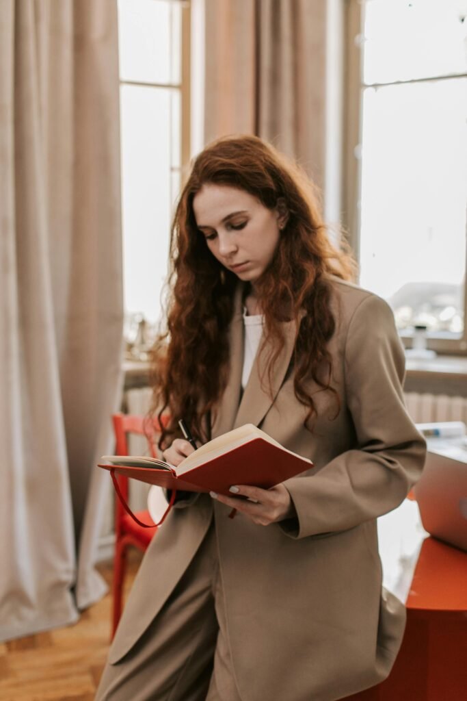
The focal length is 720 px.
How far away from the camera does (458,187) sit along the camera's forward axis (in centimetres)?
323

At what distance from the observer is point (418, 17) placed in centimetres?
323

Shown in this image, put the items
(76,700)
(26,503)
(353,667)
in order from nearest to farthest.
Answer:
1. (353,667)
2. (76,700)
3. (26,503)

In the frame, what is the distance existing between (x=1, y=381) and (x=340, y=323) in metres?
1.49

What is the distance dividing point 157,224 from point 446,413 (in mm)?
1496

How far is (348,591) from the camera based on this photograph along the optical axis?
1.28 meters

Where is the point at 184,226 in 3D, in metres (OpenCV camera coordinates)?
(-0.10, -0.27, 1.55)

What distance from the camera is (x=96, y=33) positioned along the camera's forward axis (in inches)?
104

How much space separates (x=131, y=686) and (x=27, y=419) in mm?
1384

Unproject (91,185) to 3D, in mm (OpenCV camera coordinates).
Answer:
(-533, -616, 2691)

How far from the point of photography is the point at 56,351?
263cm

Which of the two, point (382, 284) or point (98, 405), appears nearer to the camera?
point (98, 405)

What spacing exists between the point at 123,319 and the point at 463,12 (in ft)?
6.63

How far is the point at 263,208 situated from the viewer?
1.44 m

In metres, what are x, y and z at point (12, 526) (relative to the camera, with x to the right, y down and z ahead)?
(-0.76, 0.61, 2.48)

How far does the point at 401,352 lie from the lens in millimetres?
1352

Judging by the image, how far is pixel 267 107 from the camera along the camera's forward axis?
3.06 meters

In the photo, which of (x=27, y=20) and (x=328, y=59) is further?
(x=328, y=59)

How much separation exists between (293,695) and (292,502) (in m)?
0.33

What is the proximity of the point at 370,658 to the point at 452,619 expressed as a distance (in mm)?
172

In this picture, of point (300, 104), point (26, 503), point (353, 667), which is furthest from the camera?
point (300, 104)

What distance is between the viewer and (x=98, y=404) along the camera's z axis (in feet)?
9.11

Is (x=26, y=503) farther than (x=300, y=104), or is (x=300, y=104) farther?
(x=300, y=104)
